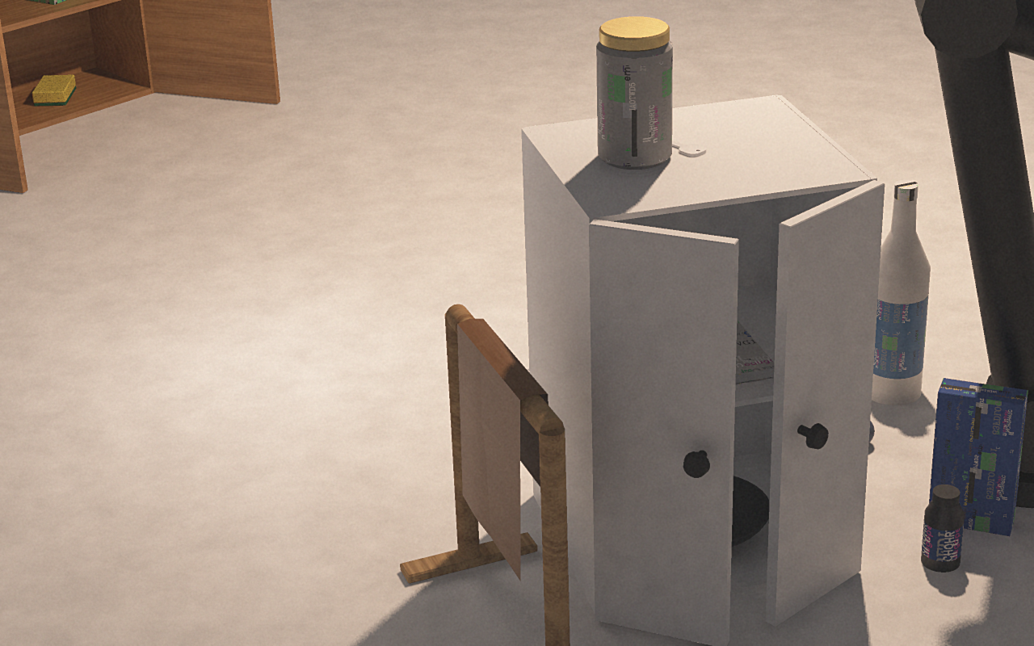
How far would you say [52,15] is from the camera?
344.4 cm

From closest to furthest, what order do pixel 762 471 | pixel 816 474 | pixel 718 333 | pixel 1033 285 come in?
pixel 718 333
pixel 816 474
pixel 1033 285
pixel 762 471

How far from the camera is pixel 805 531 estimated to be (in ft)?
6.69

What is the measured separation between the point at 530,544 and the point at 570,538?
6.5 cm

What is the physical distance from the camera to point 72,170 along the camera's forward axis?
3.31 m

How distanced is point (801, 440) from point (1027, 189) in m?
0.42

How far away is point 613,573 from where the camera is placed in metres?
2.04

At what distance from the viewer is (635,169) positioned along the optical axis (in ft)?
6.49

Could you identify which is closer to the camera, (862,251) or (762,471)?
(862,251)

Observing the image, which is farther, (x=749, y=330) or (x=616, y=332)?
(x=749, y=330)

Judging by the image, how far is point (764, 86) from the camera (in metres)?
3.58

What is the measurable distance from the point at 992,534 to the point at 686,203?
62.0 centimetres

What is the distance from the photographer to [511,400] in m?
1.87

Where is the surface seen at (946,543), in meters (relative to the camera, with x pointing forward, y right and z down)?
(2.126, 0.486, 0.249)

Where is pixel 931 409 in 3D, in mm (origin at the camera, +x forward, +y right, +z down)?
(2472, 546, 114)

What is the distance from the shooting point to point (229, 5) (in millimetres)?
3510

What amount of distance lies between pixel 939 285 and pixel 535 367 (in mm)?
857

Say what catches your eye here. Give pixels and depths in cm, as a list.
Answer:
- key (690, 148): 201.9 cm
- jar (634, 92): 193.5 cm
